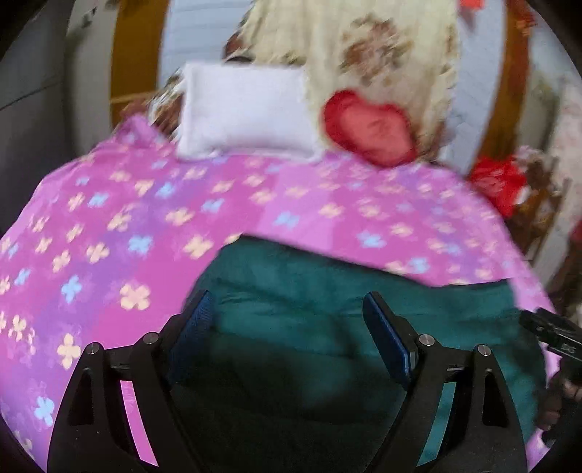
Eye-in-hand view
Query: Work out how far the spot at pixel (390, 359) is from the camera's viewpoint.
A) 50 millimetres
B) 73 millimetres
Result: B) 73 millimetres
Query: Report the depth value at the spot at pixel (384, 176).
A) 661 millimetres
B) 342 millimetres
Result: A) 661 millimetres
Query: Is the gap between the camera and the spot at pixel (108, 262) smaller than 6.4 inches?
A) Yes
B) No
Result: B) No
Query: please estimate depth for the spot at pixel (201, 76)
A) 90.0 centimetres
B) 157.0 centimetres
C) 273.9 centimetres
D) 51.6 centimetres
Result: D) 51.6 centimetres
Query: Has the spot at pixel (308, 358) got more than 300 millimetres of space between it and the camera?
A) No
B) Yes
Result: A) No
